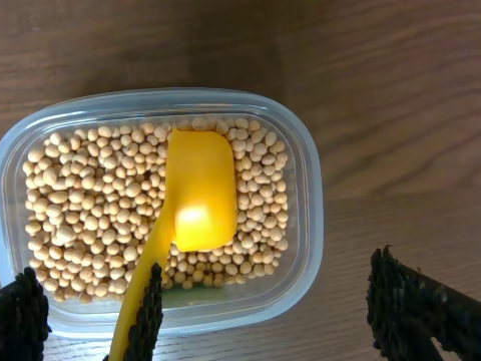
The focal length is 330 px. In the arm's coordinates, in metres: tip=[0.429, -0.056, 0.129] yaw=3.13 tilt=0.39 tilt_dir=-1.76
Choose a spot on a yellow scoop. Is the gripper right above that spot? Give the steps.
Yellow scoop: pixel (200, 196)
Spot straight below the gripper: (188, 244)
Error right in the picture ~ 0.006 m
Error up in the picture ~ 0.024 m
Picture right, in the arm's axes = (cos(yaw), sin(yaw)) = (cos(3.13), sin(3.13)) = (-1.000, 0.012)
Picture up, in the arm's axes = (-sin(yaw), cos(yaw)) = (-0.012, -1.000)
Move = error right * picture right + error up * picture up = 0.006 * (-1.000, 0.012) + 0.024 * (-0.012, -1.000) = (-0.006, -0.024) m
Target = tip + move = (0.429, -0.056) + (-0.006, -0.024) = (0.423, -0.080) m
Length of the move = sqrt((-0.006)**2 + (-0.024)**2) = 0.025 m
Lined up (within 0.02 m)? 0.025 >= 0.02, so no
